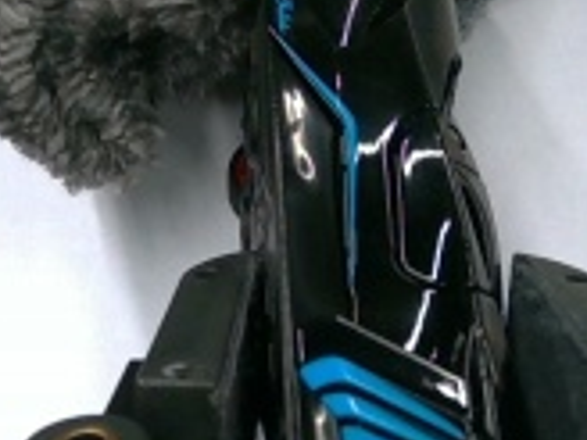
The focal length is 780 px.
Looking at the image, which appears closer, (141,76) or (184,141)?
(141,76)

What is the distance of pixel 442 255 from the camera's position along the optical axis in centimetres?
8.1

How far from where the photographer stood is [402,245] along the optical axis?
8.1 centimetres

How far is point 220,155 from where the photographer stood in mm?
176

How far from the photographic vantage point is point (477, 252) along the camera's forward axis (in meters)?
0.084

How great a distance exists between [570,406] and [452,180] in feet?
0.086

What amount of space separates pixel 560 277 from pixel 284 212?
32mm

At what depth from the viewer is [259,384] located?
85 mm

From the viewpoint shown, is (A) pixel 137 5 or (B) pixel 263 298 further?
(A) pixel 137 5

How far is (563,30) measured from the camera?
192mm

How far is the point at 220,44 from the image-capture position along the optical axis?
0.133 metres

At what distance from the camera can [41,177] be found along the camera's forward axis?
0.574 feet

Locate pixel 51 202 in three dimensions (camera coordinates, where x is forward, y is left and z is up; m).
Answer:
(0.171, 0.053, 0.004)

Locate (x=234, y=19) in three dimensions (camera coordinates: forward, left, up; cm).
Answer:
(12.7, 0.9, 3.2)

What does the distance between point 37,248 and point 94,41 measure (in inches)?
2.16

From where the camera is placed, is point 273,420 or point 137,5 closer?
point 273,420

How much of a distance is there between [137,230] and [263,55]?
8.3 centimetres

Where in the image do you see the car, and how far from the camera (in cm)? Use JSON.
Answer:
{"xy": [363, 187], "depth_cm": 8.3}
